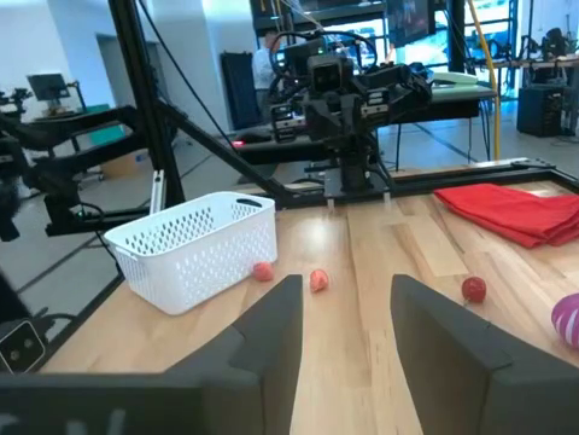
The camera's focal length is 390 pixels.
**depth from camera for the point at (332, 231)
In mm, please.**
638 mm

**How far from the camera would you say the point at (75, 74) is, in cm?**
461.9 cm

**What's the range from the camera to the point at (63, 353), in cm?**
43.3 cm

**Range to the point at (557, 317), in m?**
0.318 m

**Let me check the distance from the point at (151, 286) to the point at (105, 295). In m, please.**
0.135 m

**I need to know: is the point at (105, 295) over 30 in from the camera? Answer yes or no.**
no

